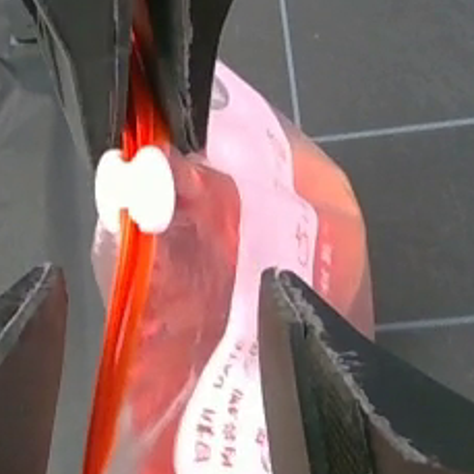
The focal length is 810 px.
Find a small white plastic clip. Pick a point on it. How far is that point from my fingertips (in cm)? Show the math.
Where the fingertips would meet: at (157, 287), depth ≈ 14.9 cm
Small white plastic clip: at (135, 185), depth ≈ 14.8 cm
Forward = object depth - fingertip depth = 14.8 - 14.9 = -0.1 cm
Right of the fingertips ≈ -0.4 cm
Down from the fingertips ≈ -1.9 cm
Total distance = sqrt(forward^2 + right^2 + down^2) = sqrt((-0.1)^2 + (-0.4)^2 + (-1.9)^2) = 1.9 cm
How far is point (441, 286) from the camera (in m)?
0.406
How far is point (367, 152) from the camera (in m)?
0.435
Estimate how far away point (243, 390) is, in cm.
18.1
